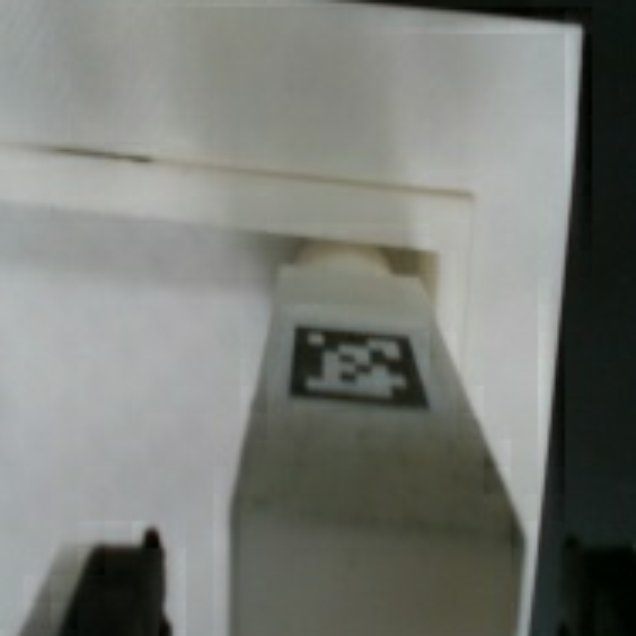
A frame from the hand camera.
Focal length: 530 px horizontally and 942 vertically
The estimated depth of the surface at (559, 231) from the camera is 4 inches.
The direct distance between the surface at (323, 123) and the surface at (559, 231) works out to 2 inches.
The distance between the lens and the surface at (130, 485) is 6 inches.
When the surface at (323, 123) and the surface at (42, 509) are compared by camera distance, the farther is the surface at (42, 509).
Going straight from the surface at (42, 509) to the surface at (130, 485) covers 1 inch.
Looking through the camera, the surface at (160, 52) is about 4 inches away.
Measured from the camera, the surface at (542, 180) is 4 inches away.
